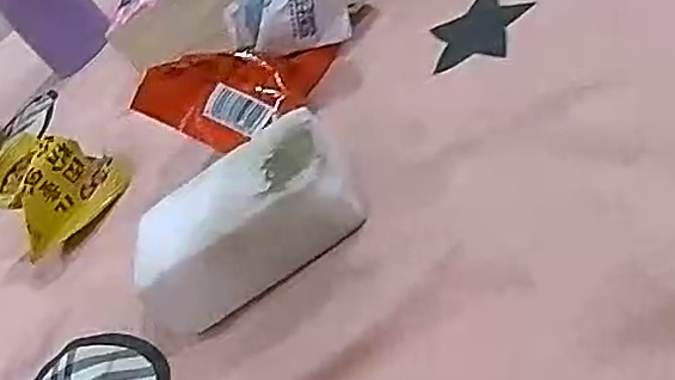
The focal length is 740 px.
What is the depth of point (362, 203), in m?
0.239
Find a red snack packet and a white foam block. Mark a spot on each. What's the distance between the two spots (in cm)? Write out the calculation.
Red snack packet: pixel (216, 98), depth ≈ 29.4 cm
White foam block: pixel (276, 201), depth ≈ 22.4 cm
Difference across the image ≈ 5.6 cm
Depth difference = 29.4 − 22.4 = 7.0 cm
Total distance = √(difference across the image² + depth difference²) = √(5.6² + 7.0²) = 9.0 cm
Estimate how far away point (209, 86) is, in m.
0.295
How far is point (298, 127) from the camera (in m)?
0.247
